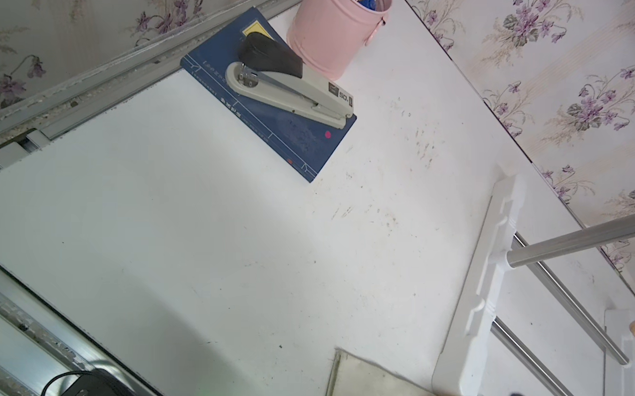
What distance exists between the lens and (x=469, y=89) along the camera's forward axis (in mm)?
649

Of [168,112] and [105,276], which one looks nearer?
[105,276]

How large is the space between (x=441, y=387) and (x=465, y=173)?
33.4 centimetres

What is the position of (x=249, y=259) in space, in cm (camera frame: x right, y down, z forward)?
(-6.7, 5.9, 32.6)

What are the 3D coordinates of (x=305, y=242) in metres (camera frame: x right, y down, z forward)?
(-0.012, 0.048, 0.361)

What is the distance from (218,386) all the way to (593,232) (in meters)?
0.418

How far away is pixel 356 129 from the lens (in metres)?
0.460

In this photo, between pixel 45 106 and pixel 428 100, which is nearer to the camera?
pixel 45 106

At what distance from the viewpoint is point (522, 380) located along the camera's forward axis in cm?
43.6

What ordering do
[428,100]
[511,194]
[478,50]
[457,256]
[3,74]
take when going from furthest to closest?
[478,50] > [428,100] > [511,194] > [457,256] > [3,74]

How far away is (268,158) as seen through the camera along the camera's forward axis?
37.8 cm

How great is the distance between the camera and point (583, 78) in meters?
0.592

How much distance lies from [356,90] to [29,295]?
42.1cm

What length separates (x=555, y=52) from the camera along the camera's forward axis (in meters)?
0.591

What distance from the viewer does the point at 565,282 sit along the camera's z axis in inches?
22.92

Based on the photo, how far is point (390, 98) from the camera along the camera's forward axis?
1.717 ft

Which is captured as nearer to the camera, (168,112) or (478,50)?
(168,112)

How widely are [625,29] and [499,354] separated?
1.785 feet

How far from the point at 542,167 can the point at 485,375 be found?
0.513 meters

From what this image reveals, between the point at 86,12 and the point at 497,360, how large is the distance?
60.8cm

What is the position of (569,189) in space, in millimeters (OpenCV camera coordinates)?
(588, -17, 713)

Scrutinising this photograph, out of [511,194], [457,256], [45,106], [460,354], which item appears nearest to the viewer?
[45,106]

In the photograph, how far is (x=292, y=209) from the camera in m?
0.368
